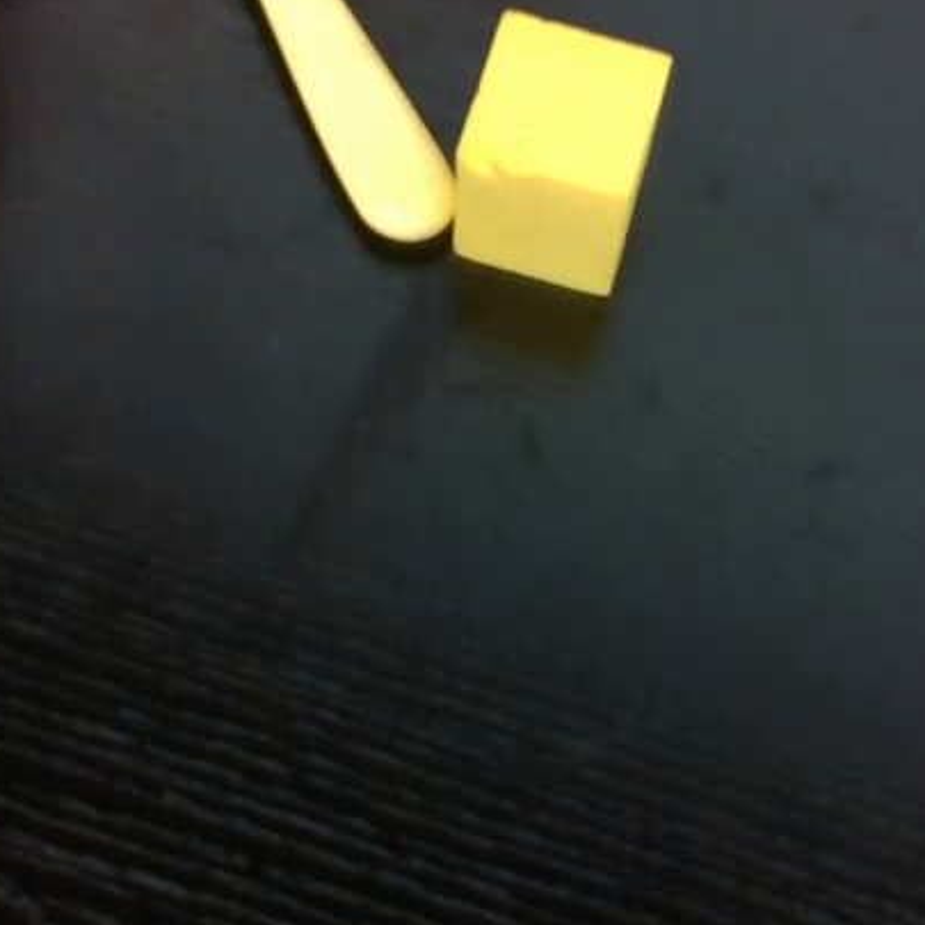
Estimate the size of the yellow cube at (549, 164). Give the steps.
Physical size ~ 5.0 cm
Edges: (520, 272), (586, 32)
Apparent size = sqrt((586 - 520)**2 + (272 - 32)**2) = 249 px
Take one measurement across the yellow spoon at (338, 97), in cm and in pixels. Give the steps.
Physical size ~ 2.1 cm
Edges: (310, 115), (388, 68)
Apparent size = sqrt((388 - 310)**2 + (115 - 68)**2) = 91 px
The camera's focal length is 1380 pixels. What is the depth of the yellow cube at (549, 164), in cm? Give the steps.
Depth = focal length * physical size / apparent size = 1380 * 5.0 / 249 = 27.7 cm
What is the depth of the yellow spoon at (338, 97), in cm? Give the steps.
Depth = focal length * physical size / apparent size = 1380 * 2.1 / 91 = 31.8 cm
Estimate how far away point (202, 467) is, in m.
0.278
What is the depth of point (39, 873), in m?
0.248
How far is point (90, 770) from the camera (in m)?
0.255
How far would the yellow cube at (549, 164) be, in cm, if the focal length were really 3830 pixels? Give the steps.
Depth = focal length * physical size / apparent size = 3830 * 5.0 / 249 = 76.9 cm
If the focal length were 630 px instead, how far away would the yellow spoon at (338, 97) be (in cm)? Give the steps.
Depth = focal length * physical size / apparent size = 630 * 2.1 / 91 = 14.5 cm
